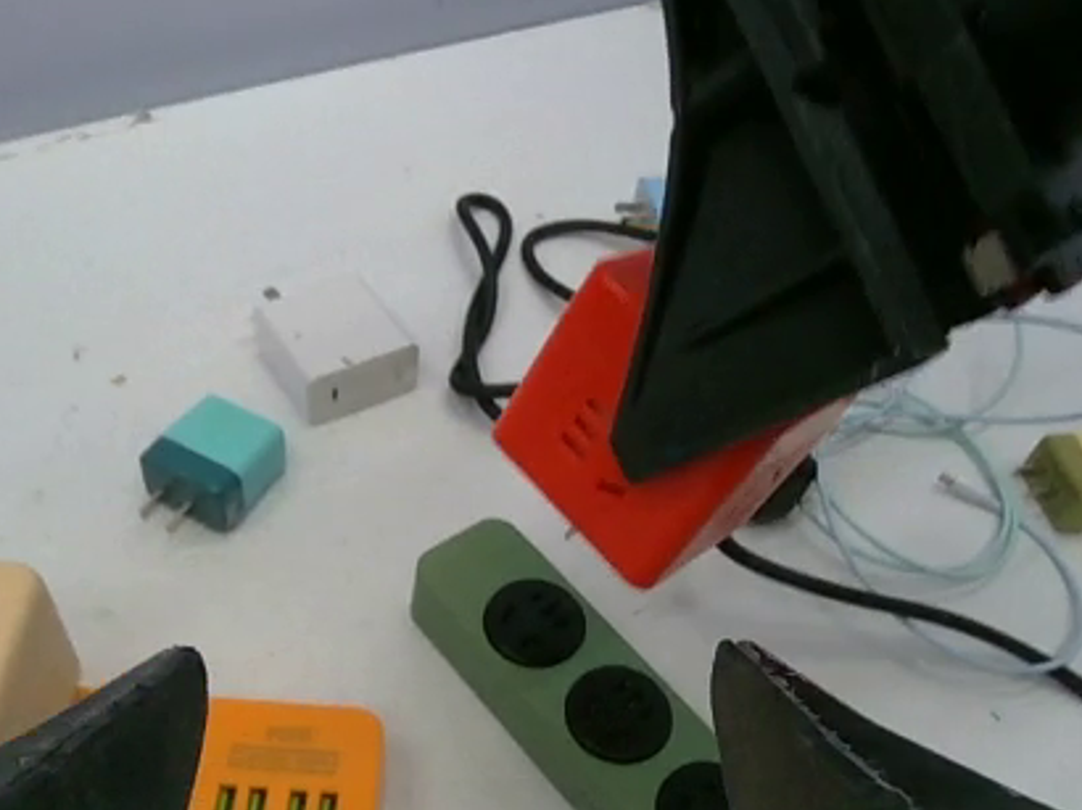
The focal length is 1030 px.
[request] Which way in the image would the teal USB plug at pixel 217,457 need to slide to cover the socket at pixel 597,721, right or left?
[reply] right
[request] For the teal USB plug at pixel 217,457 to have a larger x coordinate than the socket at pixel 597,721, which way must the x-axis increase across the image: right or left?
[reply] left
[request] Suppose the lens is sharp at the distance of the teal USB plug at pixel 217,457. Is the red cube adapter at pixel 655,523 blurry from being behind the focus or in front of the focus?
[reply] in front of the focus
[request] Suppose an object were set at the exact midpoint of the red cube adapter at pixel 655,523 and the orange USB strip at pixel 286,792. Would it show up right of the red cube adapter at pixel 655,523 in the image?
[reply] no
[request] If objects in the photo were listed from top to bottom, which of the socket at pixel 597,721 or the teal USB plug at pixel 217,457 would come earlier?
[reply] the teal USB plug
